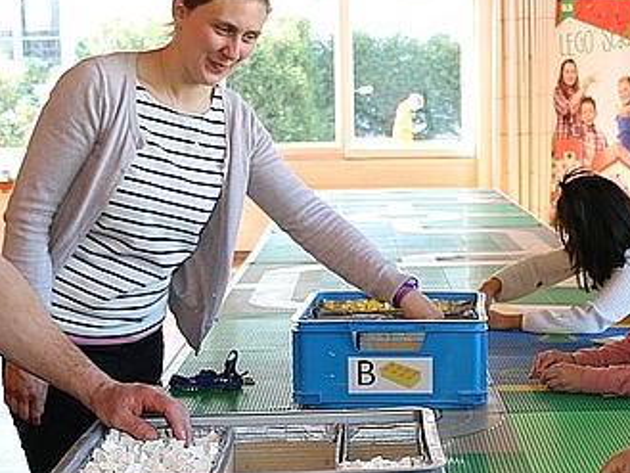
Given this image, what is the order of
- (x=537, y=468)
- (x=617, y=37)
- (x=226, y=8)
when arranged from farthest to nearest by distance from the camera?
(x=617, y=37)
(x=226, y=8)
(x=537, y=468)

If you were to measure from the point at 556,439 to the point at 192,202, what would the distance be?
2.56 feet

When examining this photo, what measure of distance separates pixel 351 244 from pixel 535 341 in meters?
0.48

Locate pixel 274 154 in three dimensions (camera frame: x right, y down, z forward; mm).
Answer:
(-69, -146, 2626)

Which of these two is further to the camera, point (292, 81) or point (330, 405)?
point (292, 81)

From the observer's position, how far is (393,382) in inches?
86.4

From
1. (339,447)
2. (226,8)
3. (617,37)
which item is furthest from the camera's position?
(617,37)

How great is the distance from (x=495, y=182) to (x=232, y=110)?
6906 mm

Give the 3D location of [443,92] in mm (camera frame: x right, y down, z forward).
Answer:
(838, -941, 9514)

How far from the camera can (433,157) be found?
9560 mm

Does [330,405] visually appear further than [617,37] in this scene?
No

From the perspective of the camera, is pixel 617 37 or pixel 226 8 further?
pixel 617 37

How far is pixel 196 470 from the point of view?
58.3 inches

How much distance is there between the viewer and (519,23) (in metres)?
8.94

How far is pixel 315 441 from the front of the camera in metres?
1.58

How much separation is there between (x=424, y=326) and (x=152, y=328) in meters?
0.63

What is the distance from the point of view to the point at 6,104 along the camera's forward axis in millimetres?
9562

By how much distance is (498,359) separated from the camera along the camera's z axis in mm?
2664

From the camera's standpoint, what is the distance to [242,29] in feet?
7.68

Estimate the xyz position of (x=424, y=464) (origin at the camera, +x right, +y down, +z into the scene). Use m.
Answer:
(0.10, 0.21, 1.37)

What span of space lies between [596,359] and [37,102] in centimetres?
749

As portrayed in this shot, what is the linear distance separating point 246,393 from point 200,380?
0.25ft

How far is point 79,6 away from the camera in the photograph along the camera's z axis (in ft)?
30.7
